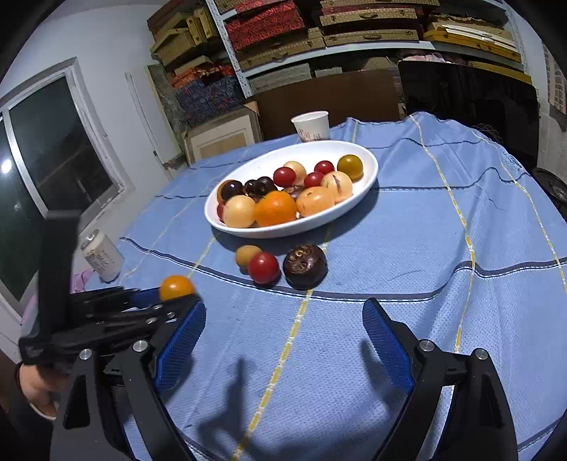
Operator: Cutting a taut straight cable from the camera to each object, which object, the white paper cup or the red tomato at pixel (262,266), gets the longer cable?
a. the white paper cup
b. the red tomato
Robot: a. the white paper cup
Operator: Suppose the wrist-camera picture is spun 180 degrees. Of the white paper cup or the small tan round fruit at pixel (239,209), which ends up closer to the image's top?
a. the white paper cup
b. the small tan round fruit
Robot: b. the small tan round fruit
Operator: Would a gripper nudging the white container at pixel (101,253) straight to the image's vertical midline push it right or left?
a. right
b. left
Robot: a. right
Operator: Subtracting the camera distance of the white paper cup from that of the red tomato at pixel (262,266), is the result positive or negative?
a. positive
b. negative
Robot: b. negative
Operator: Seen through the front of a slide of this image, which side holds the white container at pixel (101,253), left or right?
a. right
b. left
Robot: b. left
